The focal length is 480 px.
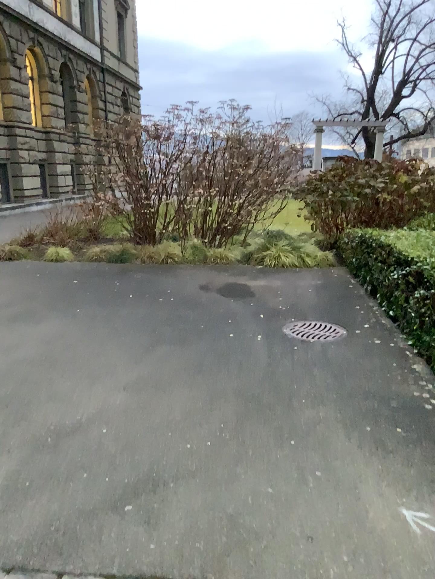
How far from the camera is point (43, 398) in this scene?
3297 mm

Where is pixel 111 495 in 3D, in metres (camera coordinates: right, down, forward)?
(-0.51, 1.02, 2.32)

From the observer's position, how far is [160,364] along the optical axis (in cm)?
393

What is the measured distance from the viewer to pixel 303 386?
355cm

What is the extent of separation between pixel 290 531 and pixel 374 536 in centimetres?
36

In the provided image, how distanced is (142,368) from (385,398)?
1.83 metres

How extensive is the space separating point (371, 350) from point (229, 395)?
1.55 metres

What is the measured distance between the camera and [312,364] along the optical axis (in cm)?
397

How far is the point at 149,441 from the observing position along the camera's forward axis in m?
2.81

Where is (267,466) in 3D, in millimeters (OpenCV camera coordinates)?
(271, 979, 2574)

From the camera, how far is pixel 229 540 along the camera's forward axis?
2047 mm

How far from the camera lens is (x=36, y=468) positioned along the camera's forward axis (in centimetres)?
253

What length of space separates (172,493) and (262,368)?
1676mm

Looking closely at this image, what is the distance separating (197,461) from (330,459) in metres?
0.73

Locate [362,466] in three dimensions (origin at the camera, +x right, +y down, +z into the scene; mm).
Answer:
(778, 976, 2568)

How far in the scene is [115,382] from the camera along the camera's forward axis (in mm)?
3572

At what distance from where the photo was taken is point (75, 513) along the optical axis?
2191 mm
